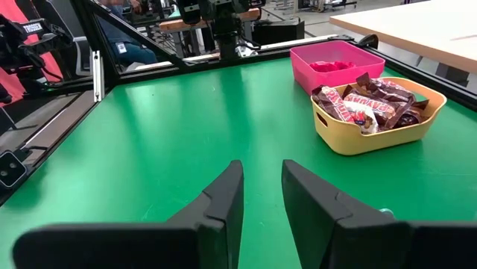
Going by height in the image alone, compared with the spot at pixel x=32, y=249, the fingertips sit higher.
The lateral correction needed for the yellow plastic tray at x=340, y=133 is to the right.
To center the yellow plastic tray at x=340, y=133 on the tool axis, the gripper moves 11.7 cm right and 4.9 cm down.
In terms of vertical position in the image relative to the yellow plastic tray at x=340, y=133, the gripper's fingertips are further down.
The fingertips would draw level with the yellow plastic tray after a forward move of 18.8 cm.
